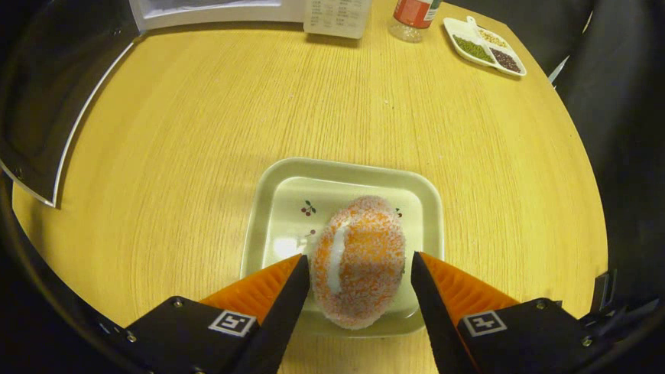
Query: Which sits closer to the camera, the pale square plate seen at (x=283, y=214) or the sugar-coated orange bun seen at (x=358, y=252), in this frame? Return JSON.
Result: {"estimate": "sugar-coated orange bun"}
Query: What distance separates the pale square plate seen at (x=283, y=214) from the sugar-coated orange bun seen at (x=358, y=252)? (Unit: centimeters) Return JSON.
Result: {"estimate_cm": 8.5}
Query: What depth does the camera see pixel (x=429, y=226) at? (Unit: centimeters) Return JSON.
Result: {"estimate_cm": 19.1}
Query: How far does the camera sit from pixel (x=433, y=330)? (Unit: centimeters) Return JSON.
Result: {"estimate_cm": 8.8}
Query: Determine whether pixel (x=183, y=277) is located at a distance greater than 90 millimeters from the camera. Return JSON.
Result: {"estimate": true}
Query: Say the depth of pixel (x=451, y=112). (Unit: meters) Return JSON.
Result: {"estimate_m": 0.249}
